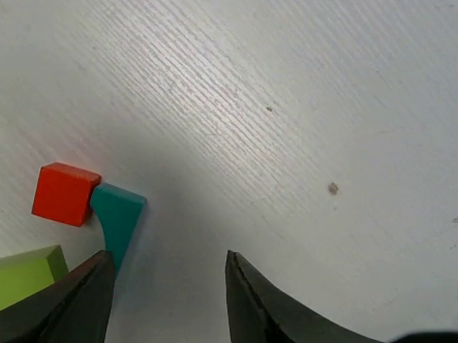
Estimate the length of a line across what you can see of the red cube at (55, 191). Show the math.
Real size ≈ 2.5 cm
Endpoints: (37, 186), (87, 200)
Apparent size = √((87 - 37)² + (200 - 186)²) = 52 px
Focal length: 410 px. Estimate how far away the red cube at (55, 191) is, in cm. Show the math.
Depth = focal length · real size / apparent size = 410 · 2.5 / 52 = 19.7 cm
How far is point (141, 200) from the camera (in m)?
0.204
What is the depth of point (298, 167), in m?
0.218
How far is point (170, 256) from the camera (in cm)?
22.6
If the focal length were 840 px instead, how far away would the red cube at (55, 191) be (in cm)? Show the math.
Depth = focal length · real size / apparent size = 840 · 2.5 / 52 = 40.4 cm
